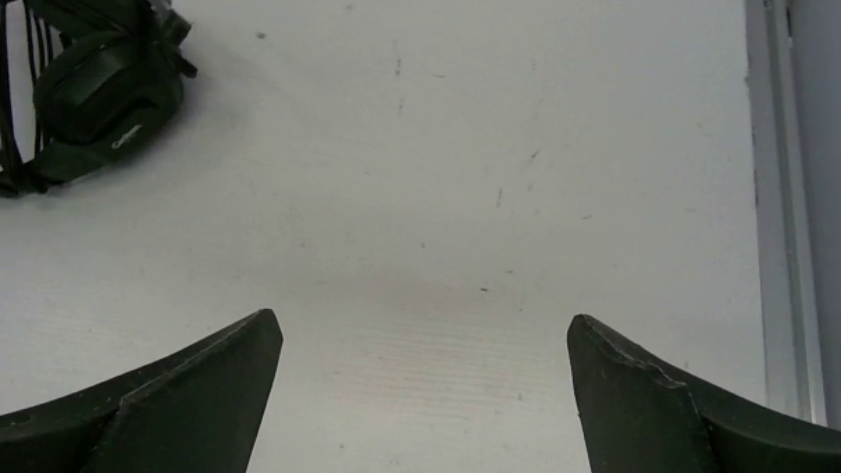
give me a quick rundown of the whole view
Mostly a bare, pale surface with scattered dark scuffs and specks. A dark, rounded object with straps or cords is cut off at the top left, and a grey edge strip runs down the right side. Two dark gripper fingers come in from the bottom corners.

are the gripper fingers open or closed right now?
They're open, with a wide gap between them and nothing held.

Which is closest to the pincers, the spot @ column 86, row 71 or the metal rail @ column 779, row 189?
The spot @ column 86, row 71.

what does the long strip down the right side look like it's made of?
It looks like grey metal, though painted or plastic trim is possible.

